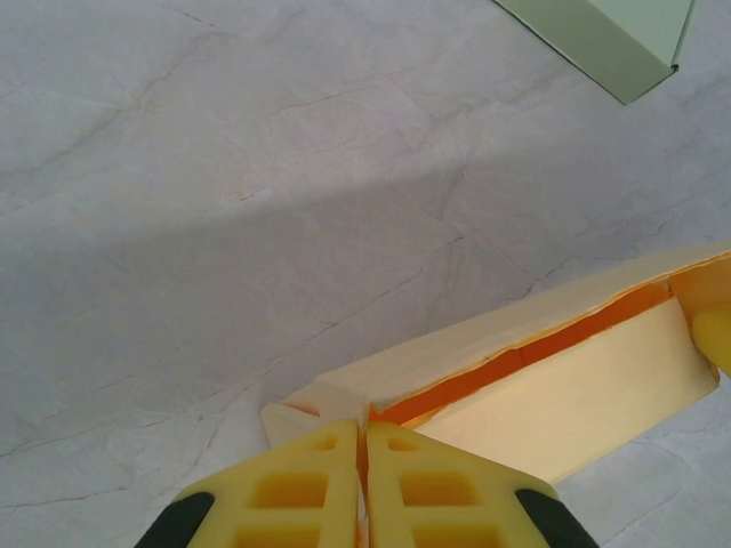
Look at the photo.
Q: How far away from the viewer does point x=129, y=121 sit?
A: 22.6 centimetres
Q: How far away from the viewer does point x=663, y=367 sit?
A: 15.6 centimetres
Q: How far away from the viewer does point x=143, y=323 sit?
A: 20.2 centimetres
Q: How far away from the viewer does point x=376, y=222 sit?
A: 25.5 centimetres
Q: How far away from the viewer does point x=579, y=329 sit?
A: 14.6 centimetres
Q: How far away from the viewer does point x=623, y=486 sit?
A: 25.6 centimetres
